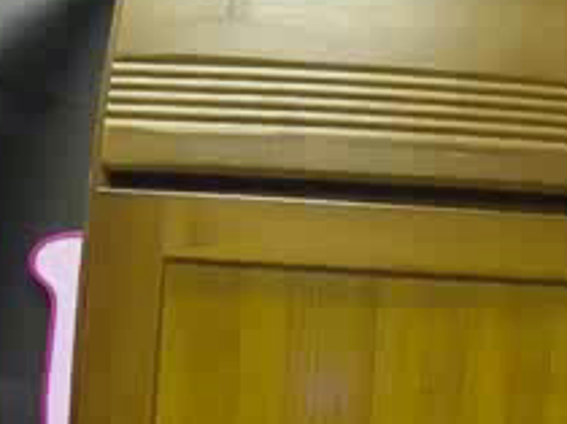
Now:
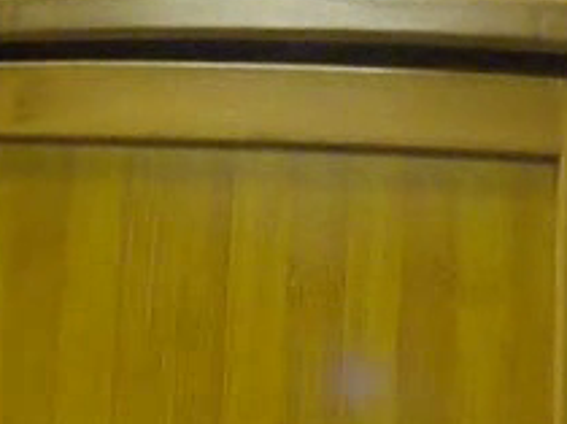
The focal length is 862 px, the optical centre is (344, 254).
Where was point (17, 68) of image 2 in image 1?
[185, 198]
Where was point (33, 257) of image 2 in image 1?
[207, 361]
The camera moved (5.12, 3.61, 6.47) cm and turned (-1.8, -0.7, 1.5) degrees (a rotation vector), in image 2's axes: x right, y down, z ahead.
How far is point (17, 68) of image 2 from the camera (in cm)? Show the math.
Same point in image 1: (185, 198)
Lens distortion: too large to triangulate
Depth ≈ 26.7 cm
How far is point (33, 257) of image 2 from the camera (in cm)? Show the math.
Same point in image 1: (207, 361)
Lens distortion: too large to triangulate
Depth ≈ 26.1 cm
